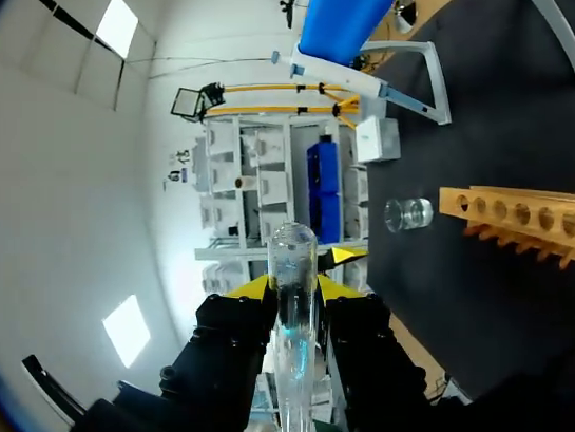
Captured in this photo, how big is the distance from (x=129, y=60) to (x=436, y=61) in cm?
273.5

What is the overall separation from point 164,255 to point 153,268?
25.6 centimetres

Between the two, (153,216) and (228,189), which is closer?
(228,189)

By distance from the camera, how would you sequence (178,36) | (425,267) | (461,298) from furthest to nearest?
(178,36) > (425,267) > (461,298)

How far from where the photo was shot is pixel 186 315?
256.3cm

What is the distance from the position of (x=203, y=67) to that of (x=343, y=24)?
103.34 inches

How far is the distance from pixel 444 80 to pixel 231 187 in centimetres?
173.6

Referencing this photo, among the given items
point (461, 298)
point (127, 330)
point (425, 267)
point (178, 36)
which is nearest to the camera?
point (461, 298)

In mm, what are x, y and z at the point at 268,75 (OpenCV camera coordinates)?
(-221, -1529, 2090)

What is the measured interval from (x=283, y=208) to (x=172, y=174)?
1343 mm

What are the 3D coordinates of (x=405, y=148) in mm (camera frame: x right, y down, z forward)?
(273, -152, 446)

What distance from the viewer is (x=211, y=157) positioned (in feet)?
5.830

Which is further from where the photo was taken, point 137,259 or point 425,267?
point 137,259

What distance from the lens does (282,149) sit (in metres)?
1.760

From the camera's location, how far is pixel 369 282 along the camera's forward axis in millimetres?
720

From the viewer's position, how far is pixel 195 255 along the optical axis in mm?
1831

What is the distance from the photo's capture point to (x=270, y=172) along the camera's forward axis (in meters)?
1.711

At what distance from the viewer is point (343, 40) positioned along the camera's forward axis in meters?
0.182

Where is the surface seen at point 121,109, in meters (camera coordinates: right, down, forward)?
(-1.743, -1.051, 1.635)

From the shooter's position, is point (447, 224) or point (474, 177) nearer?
point (474, 177)

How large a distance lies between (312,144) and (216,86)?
45.45 inches

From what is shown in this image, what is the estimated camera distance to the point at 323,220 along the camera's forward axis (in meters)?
1.796

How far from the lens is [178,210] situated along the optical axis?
2316 mm
